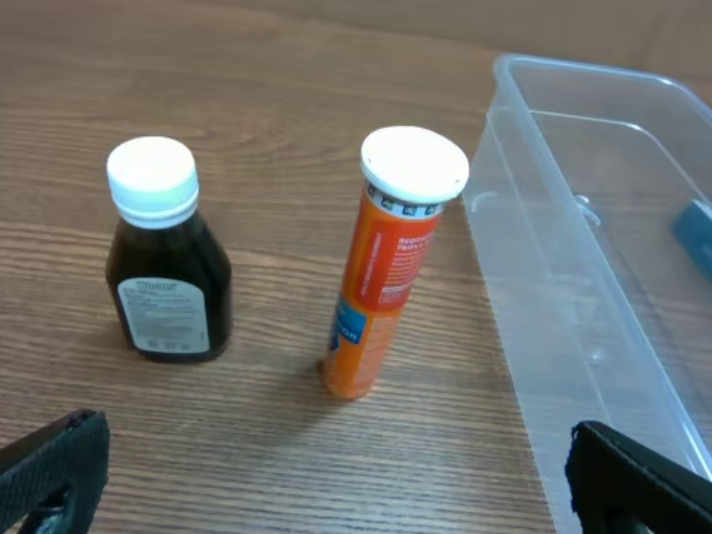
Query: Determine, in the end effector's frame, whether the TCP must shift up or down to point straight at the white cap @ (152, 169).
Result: up
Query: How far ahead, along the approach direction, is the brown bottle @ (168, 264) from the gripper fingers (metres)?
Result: 0.096
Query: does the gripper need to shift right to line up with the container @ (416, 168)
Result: yes
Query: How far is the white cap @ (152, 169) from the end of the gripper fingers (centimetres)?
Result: 11.5
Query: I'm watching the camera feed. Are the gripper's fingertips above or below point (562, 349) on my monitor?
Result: below
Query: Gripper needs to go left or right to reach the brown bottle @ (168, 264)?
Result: left
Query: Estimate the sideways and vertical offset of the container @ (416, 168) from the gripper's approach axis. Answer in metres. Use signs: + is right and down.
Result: (0.024, -0.036)
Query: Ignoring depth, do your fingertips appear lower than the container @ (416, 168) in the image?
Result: yes
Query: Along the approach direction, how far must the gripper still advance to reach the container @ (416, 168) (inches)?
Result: 2.8
